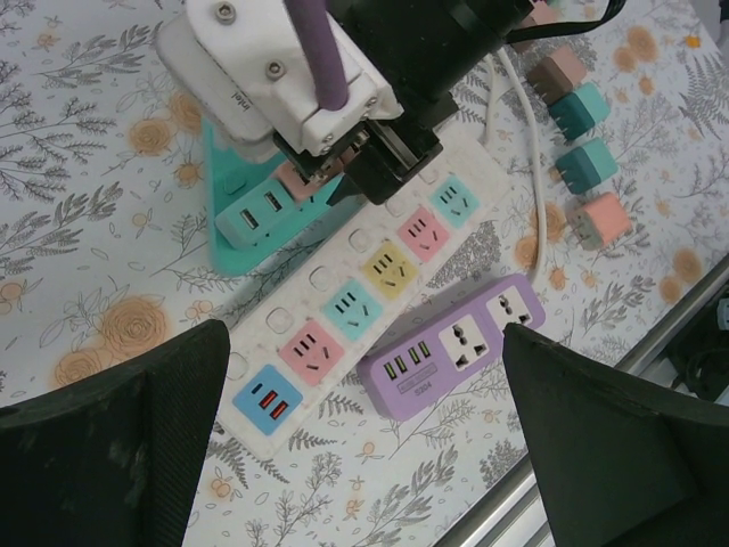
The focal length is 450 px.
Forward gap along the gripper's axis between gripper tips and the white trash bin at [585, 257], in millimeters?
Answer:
There isn't a white trash bin in this view.
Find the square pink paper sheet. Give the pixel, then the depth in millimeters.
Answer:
I can't spot any square pink paper sheet.
